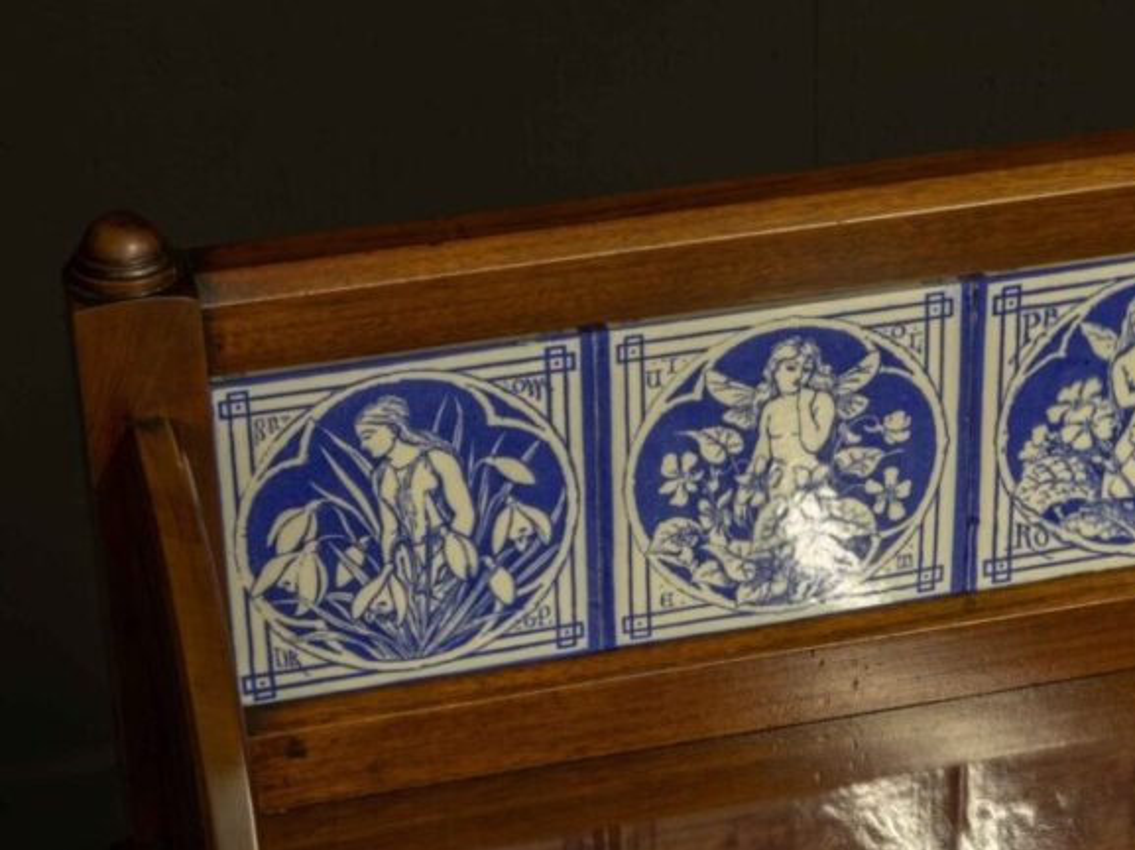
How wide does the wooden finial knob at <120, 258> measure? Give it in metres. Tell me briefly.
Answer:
The estimated width of the wooden finial knob at <120, 258> is 0.04 m.
